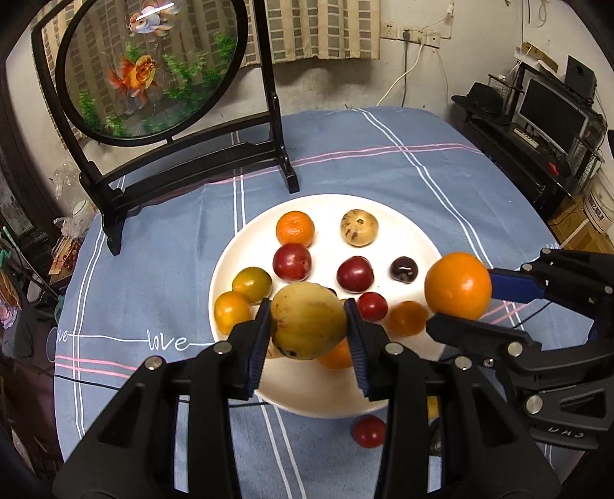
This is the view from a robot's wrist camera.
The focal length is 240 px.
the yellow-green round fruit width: 0.034 m
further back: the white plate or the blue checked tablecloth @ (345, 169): The blue checked tablecloth
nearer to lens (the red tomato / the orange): The orange
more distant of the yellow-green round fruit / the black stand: The black stand
